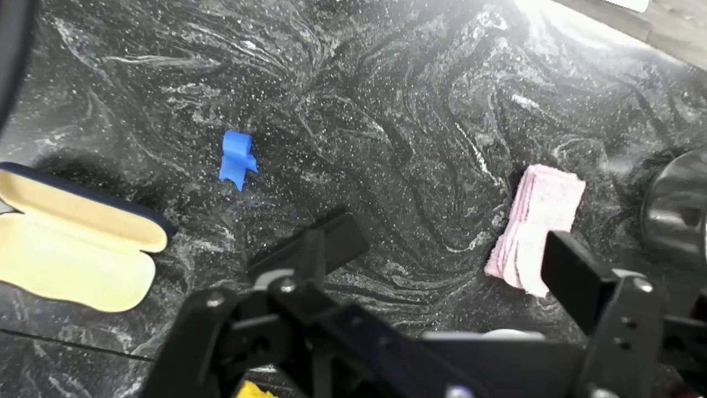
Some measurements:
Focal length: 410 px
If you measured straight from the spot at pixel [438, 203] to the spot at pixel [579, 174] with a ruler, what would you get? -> 7.1 in
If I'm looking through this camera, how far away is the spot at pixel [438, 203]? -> 18.1 in
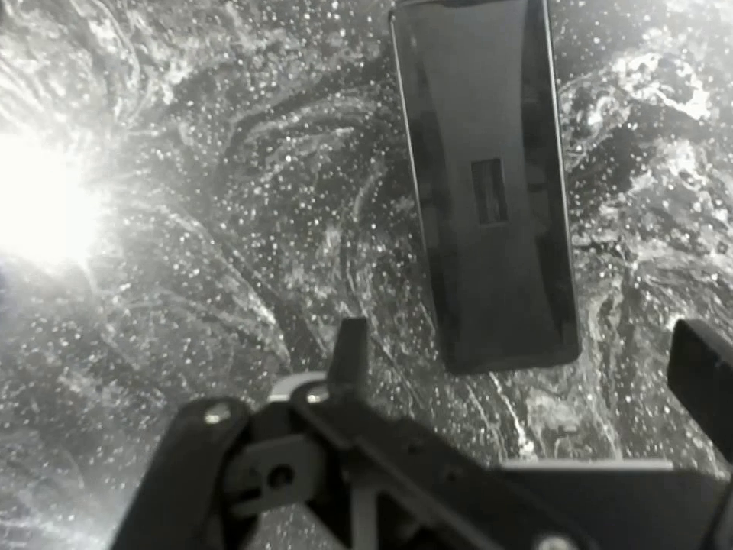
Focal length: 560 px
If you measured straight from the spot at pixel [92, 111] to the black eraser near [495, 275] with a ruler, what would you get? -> 6.5 in
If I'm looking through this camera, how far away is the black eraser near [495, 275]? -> 8.0 in
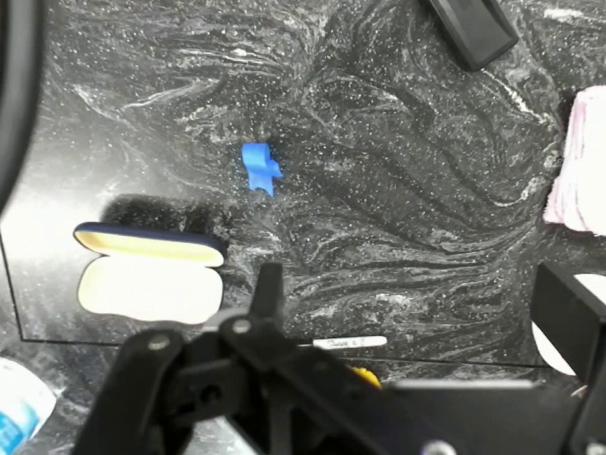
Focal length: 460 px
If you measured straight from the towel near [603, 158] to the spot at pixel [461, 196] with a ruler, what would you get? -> 5.4 in
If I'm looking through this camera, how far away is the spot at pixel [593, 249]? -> 19.8 in
